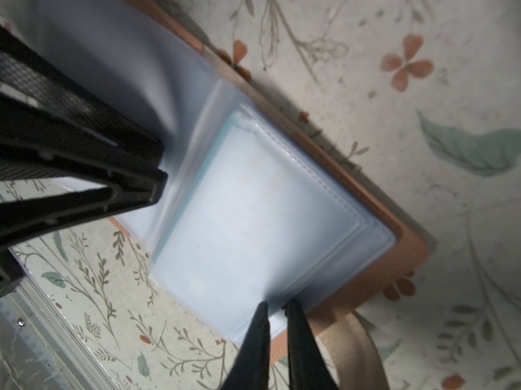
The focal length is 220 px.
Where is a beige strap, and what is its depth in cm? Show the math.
Pixel: (346, 340)
Edge pixels: (334, 366), (376, 348)
Size in pixels = √((376 - 334)² + (366 - 348)²) = 46 px
Real size ≈ 2.0 cm
Distance from the camera = focal length · real size / size in pixels = 220 · 2.0 / 46 = 9.6 cm
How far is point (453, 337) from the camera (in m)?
0.08
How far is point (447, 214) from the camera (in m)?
0.07
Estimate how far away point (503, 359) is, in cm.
7.8
